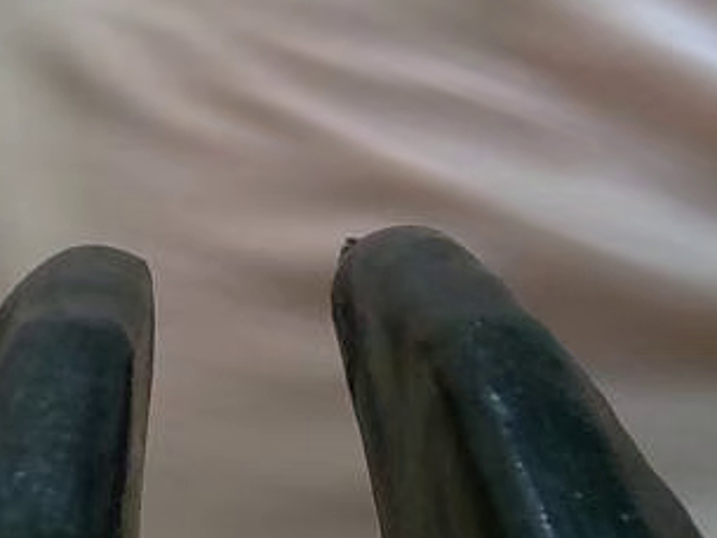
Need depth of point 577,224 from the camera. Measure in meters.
roughly 0.19 m
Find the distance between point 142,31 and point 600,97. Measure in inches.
roughly 4 in
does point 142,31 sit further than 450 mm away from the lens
no
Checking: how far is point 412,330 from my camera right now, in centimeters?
roughly 8 cm
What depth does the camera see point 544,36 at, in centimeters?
roughly 19 cm
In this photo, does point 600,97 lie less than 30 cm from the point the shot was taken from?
yes
